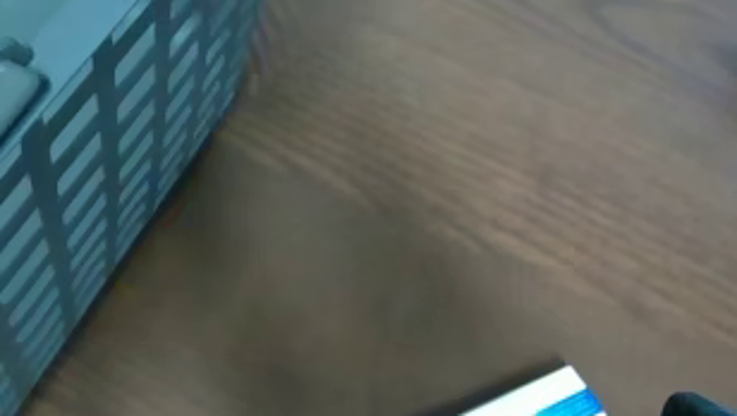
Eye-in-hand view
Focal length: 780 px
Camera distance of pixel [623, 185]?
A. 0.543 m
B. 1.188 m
A
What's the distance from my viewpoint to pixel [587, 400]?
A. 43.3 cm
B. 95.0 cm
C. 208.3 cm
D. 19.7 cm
A
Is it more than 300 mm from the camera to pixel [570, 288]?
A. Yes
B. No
A
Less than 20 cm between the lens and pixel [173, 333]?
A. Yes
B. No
B
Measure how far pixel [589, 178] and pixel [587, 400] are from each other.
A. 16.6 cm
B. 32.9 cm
A
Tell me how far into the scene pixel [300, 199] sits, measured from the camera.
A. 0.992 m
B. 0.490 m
B
